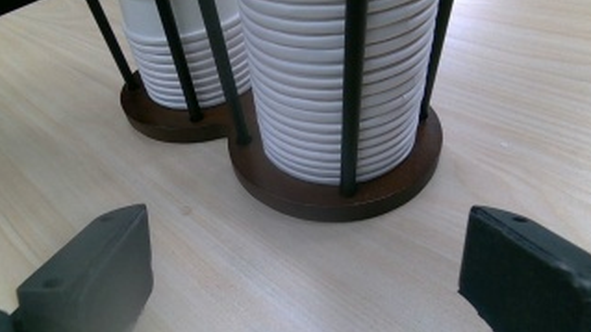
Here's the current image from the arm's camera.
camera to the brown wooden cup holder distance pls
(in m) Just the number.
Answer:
0.19
